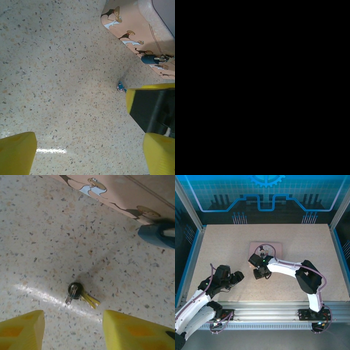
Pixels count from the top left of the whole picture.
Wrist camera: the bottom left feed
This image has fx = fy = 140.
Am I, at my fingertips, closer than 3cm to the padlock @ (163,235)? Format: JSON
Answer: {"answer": false}
